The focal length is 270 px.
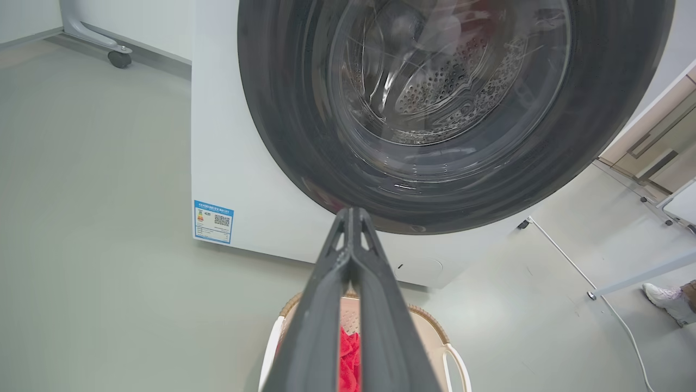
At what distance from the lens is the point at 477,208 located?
444 millimetres

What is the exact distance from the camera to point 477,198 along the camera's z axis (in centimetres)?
43.8

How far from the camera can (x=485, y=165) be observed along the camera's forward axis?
42.7cm

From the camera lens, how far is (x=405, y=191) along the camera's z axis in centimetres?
43.8

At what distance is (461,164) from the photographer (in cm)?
44.0

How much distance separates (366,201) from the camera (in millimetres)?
433

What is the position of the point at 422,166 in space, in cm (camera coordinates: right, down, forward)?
(12.3, -6.9, 44.3)

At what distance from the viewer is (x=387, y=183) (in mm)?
432

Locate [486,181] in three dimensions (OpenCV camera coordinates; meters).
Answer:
(0.222, -0.044, 0.428)

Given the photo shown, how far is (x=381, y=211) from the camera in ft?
1.454

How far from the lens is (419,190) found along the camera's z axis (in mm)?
440
